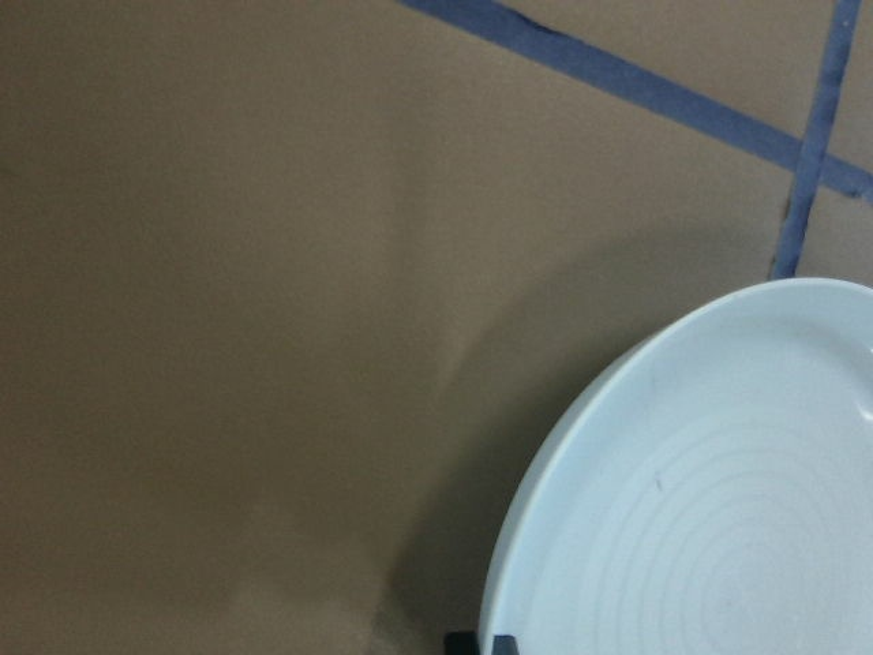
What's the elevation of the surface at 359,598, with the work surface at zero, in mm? 0 mm.
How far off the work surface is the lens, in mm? 147 mm.
